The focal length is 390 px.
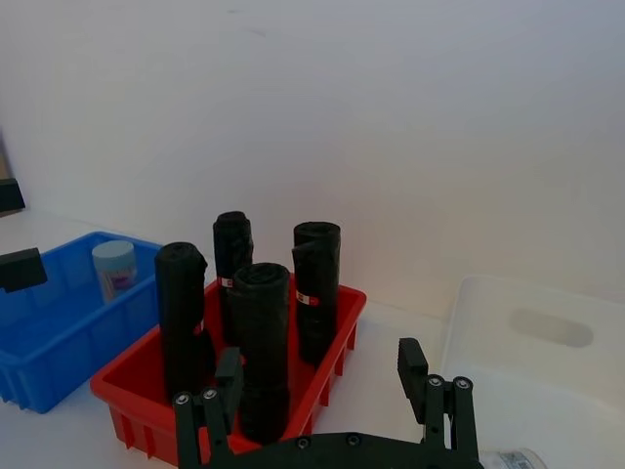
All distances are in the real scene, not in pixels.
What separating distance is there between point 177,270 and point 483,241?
1.176 ft

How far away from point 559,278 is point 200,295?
0.406m

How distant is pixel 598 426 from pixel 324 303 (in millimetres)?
287

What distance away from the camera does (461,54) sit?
406 millimetres

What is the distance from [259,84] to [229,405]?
0.452 metres

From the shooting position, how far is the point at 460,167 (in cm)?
44.9

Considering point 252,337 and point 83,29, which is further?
point 83,29

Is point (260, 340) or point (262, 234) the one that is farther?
point (262, 234)

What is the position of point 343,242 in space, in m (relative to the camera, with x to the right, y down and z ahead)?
(0.046, 0.011, 0.551)

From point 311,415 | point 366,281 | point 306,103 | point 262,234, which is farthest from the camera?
point 262,234

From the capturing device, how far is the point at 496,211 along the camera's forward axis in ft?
1.481

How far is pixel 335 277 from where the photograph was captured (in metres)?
0.393

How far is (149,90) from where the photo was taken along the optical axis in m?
0.585

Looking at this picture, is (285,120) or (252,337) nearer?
(252,337)

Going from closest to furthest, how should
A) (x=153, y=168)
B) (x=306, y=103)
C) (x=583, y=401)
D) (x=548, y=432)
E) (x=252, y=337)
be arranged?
(x=252, y=337) < (x=548, y=432) < (x=583, y=401) < (x=306, y=103) < (x=153, y=168)

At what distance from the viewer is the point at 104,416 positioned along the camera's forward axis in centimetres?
36.1

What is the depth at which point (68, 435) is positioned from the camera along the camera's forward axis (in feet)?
1.130

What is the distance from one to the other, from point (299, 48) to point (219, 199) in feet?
0.848

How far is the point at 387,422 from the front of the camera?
37.3 centimetres

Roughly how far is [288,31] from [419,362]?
44.3 centimetres

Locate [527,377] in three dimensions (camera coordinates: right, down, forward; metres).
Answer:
(0.238, 0.157, 0.419)

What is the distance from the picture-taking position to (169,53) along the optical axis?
1.794ft

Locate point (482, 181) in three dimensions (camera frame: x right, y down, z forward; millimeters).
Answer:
(200, -62, 445)
